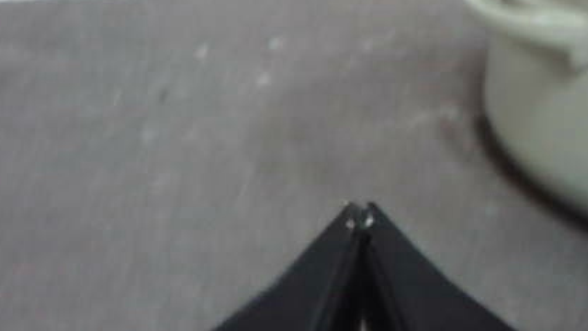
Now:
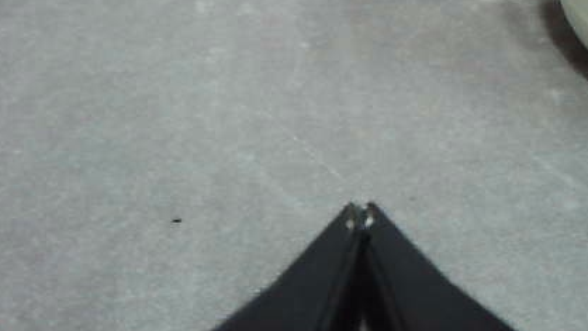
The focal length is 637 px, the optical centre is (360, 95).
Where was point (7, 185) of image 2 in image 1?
out of view
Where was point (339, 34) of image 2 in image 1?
[284, 158]
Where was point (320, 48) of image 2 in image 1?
[266, 173]
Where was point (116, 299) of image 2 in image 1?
out of view
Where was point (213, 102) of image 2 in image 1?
[159, 235]
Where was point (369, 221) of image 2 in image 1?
on the gripper
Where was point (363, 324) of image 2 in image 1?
on the gripper
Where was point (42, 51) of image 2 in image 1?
out of view
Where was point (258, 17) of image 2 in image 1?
[204, 144]
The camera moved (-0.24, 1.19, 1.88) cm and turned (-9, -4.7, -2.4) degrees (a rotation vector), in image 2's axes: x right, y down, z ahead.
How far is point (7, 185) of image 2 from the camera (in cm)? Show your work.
Match in image 1: out of view, so can't triangulate
Depth by eye ≈ 29.4 cm
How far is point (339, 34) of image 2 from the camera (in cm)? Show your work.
Match in image 1: (284, 158)
Lens distortion: small
Corrected for the turn = (284, 158) rotated by (9, 4.7, 2.4) degrees = (336, 55)
Shift in y = 55 - 34 = 21 px
Pixels from centre = 55 - 95 = -40 px
Depth = (focal length * move down - pixels from centre * move ahead) / shift = (637 * 1.19 - (-40) * 1.88) / 21 = (758.03 - (-75.2)) / 21 = 833.23 / 21 = 39.7 cm
